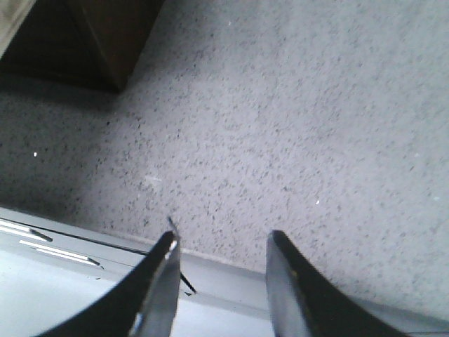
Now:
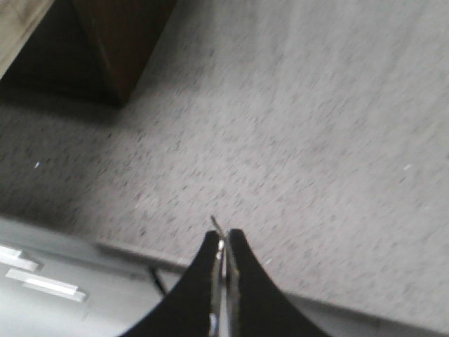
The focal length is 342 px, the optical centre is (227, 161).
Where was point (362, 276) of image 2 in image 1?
[369, 268]
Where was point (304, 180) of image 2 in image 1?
[310, 168]
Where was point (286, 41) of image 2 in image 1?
[291, 22]
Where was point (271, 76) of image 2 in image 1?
[275, 59]
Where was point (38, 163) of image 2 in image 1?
[36, 152]
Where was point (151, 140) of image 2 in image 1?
[151, 128]
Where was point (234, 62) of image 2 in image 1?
[237, 44]
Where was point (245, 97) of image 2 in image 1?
[248, 82]
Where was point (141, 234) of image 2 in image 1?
[144, 224]
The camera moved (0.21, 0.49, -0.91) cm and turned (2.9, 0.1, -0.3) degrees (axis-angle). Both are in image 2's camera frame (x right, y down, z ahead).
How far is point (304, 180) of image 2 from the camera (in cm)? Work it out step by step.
In image 1: (310, 168)
Lens distortion: small
With the camera's turn undone = (310, 168) rotated by (-2.9, -0.1, 0.3) degrees = (309, 186)
Disparity in y = 186 − 180 = 6 px, too small to triangulate
Depth by eye ≈ 28.8 cm
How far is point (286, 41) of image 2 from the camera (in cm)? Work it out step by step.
In image 1: (291, 22)
Lens distortion: small
With the camera's turn undone = (291, 22) rotated by (-2.9, -0.1, 0.3) degrees = (290, 42)
Disparity in x = 290 − 286 = 4 px, too small to triangulate
Depth by eye ≈ 37.7 cm
